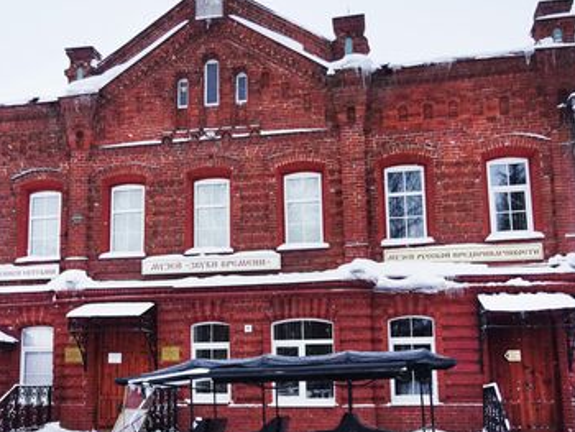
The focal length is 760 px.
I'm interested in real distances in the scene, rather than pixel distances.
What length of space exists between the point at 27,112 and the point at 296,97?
22.5 feet

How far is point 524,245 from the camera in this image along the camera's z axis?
16.7 metres

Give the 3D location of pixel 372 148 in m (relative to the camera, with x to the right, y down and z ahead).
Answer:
(1.89, -1.51, 17.61)

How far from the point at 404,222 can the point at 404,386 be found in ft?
12.0

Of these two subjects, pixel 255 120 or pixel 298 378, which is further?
pixel 255 120

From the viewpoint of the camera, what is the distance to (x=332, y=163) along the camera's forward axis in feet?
57.6

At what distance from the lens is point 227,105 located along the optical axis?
18184mm

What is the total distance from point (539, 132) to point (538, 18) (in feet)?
8.13

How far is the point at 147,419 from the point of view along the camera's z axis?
1221cm

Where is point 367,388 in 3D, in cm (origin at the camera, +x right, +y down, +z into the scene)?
(168, 364, 1602)

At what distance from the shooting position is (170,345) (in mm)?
16866

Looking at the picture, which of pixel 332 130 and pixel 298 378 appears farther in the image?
pixel 332 130

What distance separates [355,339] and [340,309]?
2.33 ft

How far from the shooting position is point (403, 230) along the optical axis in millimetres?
17358

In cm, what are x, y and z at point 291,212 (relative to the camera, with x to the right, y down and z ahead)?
(9, -7, 1770)

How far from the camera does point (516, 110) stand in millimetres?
17417

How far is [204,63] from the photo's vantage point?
18.6 m

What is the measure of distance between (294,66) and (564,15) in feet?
19.3

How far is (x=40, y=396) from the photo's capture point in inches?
672

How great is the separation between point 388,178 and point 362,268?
96.6 inches

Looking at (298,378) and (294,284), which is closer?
(298,378)
